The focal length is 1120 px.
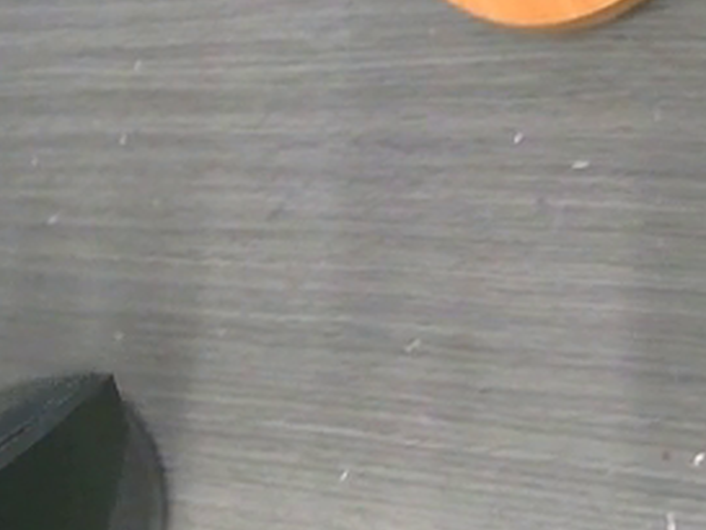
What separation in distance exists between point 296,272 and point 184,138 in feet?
0.220

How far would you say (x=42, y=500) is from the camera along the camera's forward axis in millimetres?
124

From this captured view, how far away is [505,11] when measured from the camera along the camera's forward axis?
1.035ft

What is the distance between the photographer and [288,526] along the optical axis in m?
0.369

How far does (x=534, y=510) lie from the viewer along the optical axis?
0.327 meters

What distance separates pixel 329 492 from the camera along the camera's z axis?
362mm

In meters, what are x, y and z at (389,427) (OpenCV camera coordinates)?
(0.012, 0.051, 0.353)

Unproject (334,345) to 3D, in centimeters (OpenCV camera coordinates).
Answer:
(-0.5, 2.6, 36.4)

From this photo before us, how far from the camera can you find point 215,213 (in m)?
0.390

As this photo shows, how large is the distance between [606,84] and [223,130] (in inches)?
5.35

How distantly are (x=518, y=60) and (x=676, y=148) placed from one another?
0.185ft

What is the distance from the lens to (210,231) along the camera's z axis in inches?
15.38

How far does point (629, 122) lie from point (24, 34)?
0.242 m

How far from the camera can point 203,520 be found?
1.264 ft

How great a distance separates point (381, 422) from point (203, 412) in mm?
69

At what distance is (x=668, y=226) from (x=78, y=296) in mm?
218

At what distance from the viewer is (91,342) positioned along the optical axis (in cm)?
41.4

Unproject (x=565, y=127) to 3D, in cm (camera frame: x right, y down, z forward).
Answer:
(6.4, -4.1, 33.0)
